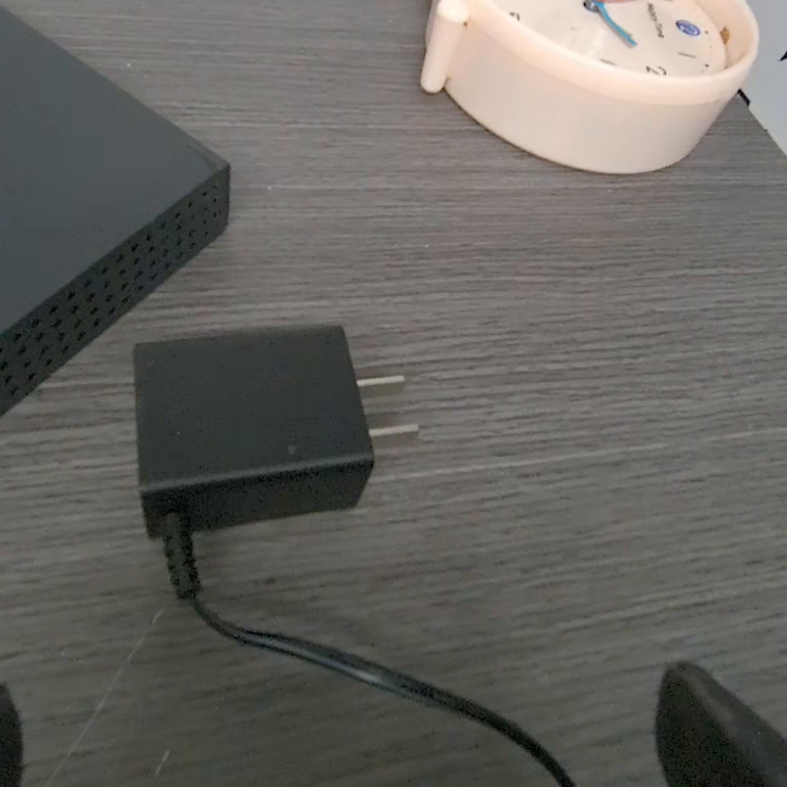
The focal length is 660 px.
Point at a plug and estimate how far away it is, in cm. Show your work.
Position in the image: (257, 434)
Endpoints: (138, 441), (365, 415)
Size in pixels = sqrt((365 - 138)^2 + (441 - 415)^2) = 228 px
Physical size ≈ 4.7 cm
Depth = focal length * physical size / size in pixels = 660 * 4.7 / 228 = 13.6 cm
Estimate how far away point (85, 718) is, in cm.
12.7
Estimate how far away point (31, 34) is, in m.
0.20
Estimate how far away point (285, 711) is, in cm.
13.3
